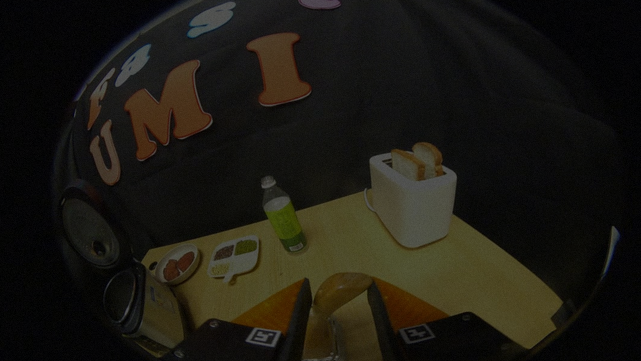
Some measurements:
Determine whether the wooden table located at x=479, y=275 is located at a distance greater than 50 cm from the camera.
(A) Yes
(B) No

B

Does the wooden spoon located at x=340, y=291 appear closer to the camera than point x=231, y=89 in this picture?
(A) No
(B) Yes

B

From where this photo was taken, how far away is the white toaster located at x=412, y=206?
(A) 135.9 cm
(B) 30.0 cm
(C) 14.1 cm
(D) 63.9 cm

B

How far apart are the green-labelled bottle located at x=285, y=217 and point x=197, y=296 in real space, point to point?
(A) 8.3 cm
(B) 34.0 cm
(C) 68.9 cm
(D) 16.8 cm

B

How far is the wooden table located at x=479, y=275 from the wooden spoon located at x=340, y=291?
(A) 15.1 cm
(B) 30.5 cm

B

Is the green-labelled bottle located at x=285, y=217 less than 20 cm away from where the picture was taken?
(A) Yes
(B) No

B

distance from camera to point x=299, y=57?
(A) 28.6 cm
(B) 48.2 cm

B

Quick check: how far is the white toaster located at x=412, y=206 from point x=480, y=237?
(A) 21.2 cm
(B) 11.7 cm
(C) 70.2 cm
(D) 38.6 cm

A

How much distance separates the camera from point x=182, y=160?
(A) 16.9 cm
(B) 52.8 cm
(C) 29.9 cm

B

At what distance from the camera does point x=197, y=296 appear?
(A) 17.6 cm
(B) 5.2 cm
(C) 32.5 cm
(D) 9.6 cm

C

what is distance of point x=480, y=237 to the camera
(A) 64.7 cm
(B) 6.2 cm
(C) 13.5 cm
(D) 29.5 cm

D

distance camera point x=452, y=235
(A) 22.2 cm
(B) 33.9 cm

B

